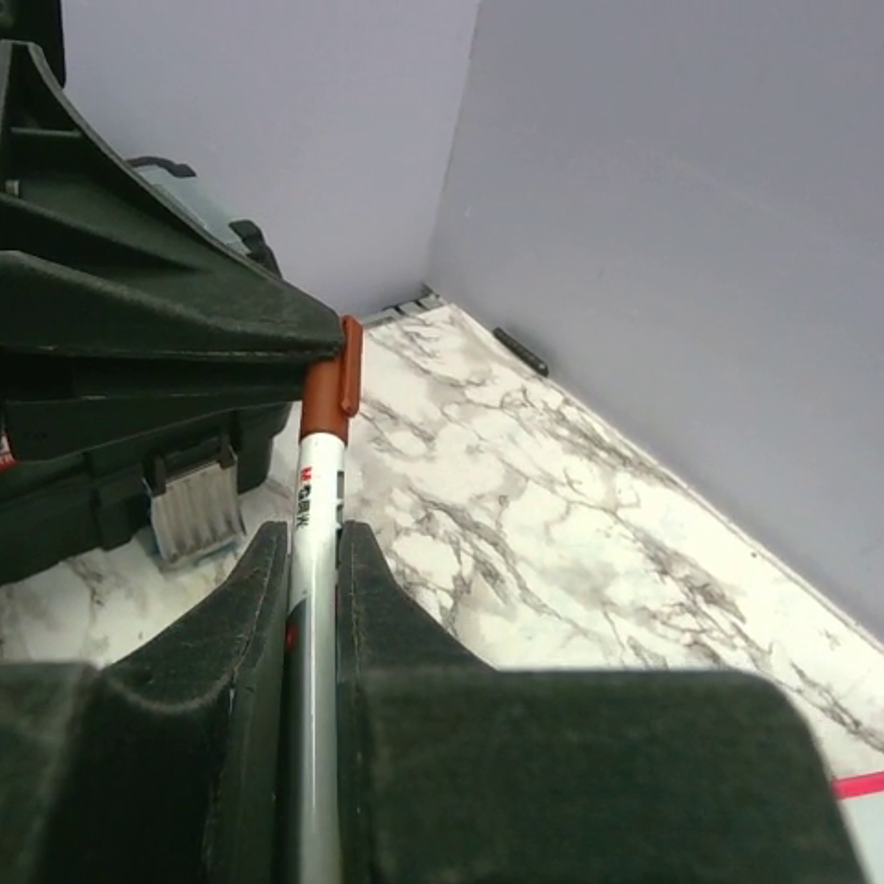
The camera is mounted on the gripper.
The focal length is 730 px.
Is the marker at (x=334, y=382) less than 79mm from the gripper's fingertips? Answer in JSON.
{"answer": true}
